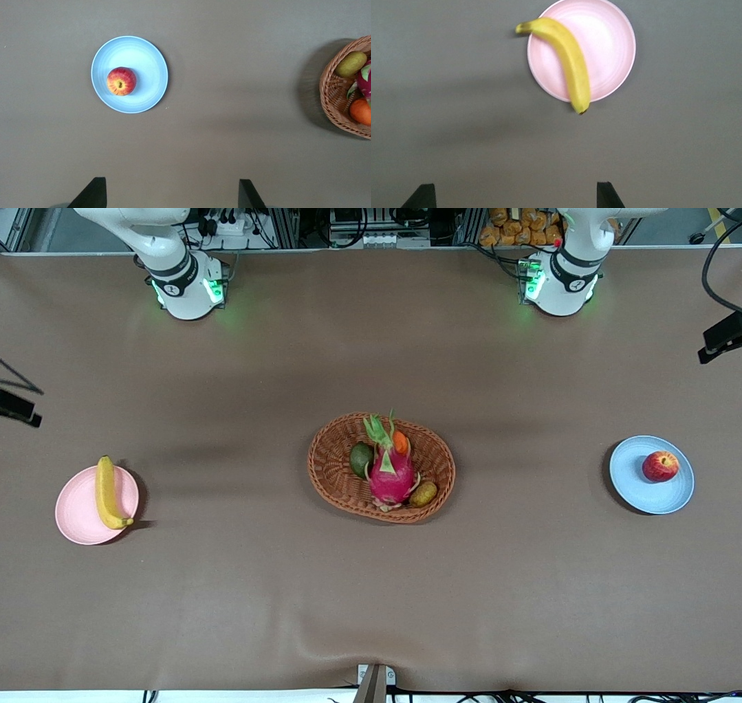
Gripper frame: the banana at 567,61's up/down offset from the tool axis?

It's 6.8 cm up.

Along the gripper's axis, how far is the banana at 567,61 ahead of the jaws?

Something like 34.4 cm.

Exercise: find the lateral displacement from the fingertips to the banana at 567,61.

My estimate is 7.3 cm right.

